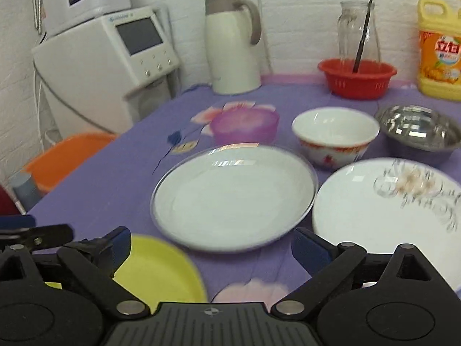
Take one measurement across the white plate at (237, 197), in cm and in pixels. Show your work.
Physical size ≈ 17.1 cm
Opposite edges: (154, 221), (316, 174)
Size in the image = √((316 − 154)² + (221 − 174)²) = 169 px
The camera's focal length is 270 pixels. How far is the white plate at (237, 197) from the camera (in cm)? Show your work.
Distance from the camera = focal length × physical size ÷ size in the image = 270 × 17.1 ÷ 169 = 27.3 cm
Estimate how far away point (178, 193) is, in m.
0.314
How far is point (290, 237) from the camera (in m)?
0.243
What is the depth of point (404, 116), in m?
0.328
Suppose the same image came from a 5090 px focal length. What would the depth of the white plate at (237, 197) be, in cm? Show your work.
Distance from the camera = focal length × physical size ÷ size in the image = 5090 × 17.1 ÷ 169 = 515.0 cm
